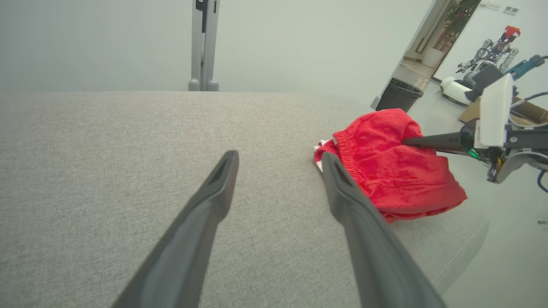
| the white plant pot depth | 3844 mm |
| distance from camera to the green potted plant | 3445 mm |
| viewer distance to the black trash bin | 1222 mm |
